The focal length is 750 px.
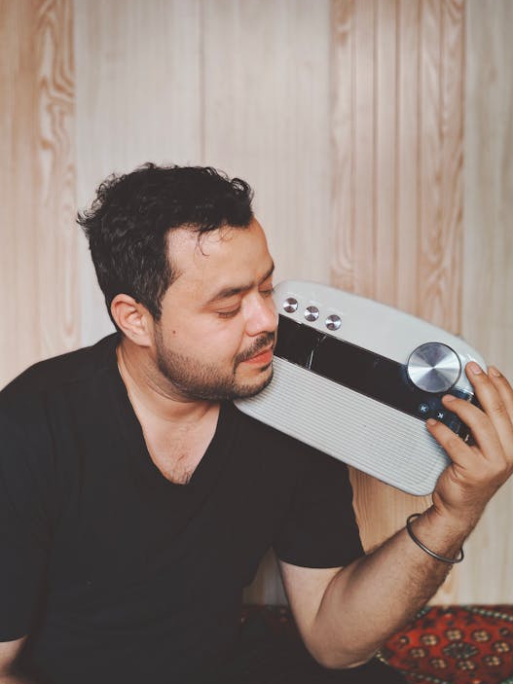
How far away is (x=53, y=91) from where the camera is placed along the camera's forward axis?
60.0 inches

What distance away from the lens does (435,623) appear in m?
1.64

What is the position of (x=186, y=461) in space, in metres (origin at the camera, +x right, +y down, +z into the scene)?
(-0.10, 0.18, 1.12)

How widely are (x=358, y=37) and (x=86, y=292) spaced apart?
78cm

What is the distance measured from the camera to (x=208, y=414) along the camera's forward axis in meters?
1.15

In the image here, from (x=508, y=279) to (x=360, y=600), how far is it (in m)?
0.83

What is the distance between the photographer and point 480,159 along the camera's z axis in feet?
5.17

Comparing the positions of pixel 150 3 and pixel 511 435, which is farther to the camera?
pixel 150 3

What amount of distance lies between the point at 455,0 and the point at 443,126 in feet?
0.83

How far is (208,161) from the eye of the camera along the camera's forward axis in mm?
1545

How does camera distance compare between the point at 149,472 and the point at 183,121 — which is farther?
the point at 183,121

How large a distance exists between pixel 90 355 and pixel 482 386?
553 mm

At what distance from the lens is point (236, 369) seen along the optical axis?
102 cm

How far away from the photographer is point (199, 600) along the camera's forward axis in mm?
1107

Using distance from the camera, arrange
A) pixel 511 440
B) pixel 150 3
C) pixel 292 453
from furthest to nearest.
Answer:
pixel 150 3 > pixel 292 453 > pixel 511 440

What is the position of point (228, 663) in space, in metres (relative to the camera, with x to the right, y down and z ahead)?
(-0.04, 0.50, 1.19)

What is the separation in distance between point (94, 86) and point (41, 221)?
0.99ft

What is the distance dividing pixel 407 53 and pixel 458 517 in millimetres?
984

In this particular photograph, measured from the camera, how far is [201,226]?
0.99 m

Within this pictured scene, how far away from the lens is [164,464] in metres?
1.10

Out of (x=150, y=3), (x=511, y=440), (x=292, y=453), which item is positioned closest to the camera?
(x=511, y=440)

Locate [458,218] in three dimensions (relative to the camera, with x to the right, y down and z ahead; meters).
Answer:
(0.42, -0.26, 1.59)

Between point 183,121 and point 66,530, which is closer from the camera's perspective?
point 66,530
